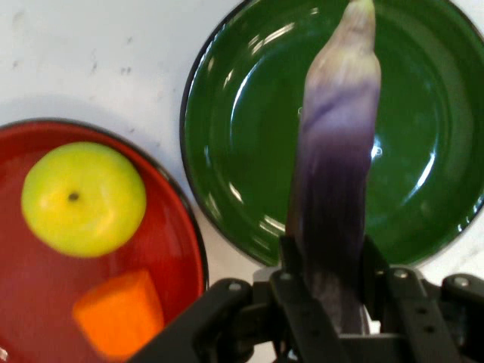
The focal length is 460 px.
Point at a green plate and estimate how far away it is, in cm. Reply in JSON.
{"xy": [242, 136], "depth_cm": 35.4}
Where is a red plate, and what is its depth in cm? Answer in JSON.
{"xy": [30, 302], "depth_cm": 38.8}
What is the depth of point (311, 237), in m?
0.167
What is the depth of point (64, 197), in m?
0.308
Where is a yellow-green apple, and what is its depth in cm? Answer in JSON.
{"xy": [83, 199], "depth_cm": 30.9}
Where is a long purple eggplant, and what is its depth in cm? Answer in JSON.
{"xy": [336, 166], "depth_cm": 16.2}
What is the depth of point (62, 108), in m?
0.379
